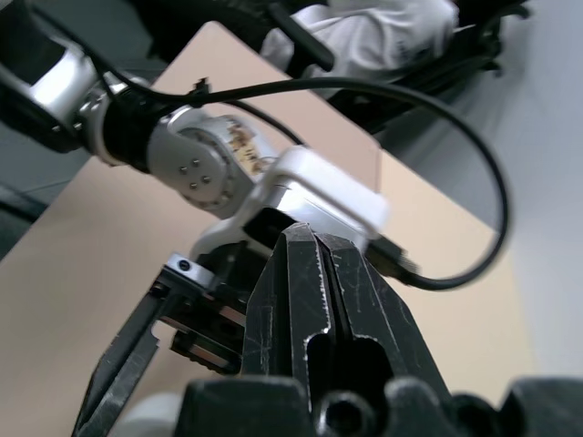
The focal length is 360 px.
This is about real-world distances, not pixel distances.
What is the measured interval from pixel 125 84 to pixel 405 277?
215 millimetres

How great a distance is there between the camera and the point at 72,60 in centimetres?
24.0

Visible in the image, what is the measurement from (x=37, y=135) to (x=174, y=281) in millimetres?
182

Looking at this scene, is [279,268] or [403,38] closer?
[279,268]

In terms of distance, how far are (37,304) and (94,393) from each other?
0.215m

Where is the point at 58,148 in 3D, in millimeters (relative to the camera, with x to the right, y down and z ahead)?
(-165, -49, 257)

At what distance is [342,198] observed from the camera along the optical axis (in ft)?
0.455

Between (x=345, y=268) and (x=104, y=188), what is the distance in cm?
34.0

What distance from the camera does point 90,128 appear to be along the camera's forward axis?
24.3 centimetres

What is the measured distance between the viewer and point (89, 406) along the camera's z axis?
0.353ft

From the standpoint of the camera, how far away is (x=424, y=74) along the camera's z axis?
107.9 centimetres

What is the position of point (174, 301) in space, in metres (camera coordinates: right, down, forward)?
(-0.046, 0.035, 0.146)

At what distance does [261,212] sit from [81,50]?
0.204 metres

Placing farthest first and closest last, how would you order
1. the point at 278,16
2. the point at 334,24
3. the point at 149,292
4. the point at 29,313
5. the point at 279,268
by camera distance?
1. the point at 334,24
2. the point at 278,16
3. the point at 29,313
4. the point at 149,292
5. the point at 279,268

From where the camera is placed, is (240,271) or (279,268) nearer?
(279,268)

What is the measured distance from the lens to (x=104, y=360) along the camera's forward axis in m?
0.119

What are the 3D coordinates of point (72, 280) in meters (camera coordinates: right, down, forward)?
(-0.180, 0.054, 0.299)

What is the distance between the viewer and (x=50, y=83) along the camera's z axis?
0.230 m

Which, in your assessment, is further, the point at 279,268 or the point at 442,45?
the point at 442,45

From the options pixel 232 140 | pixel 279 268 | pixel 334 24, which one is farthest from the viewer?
pixel 334 24

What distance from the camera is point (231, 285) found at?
0.481 feet

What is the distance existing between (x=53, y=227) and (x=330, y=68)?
2.468 feet

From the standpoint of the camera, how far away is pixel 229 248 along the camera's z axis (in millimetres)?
158
